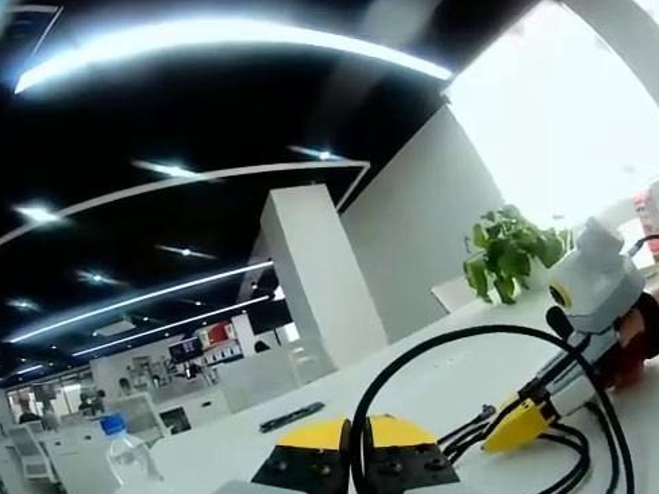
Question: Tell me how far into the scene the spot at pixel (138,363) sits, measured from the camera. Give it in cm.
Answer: 412.2 cm, roughly.

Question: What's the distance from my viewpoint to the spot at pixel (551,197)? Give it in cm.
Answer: The spot at pixel (551,197) sits about 181.9 cm away.

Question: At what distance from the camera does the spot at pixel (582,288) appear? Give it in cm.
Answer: 14.3 cm or so.

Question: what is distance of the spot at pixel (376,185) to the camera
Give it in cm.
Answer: 375.7 cm or so.

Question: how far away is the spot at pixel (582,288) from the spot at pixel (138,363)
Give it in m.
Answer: 5.871 m

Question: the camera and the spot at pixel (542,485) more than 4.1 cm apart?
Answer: yes

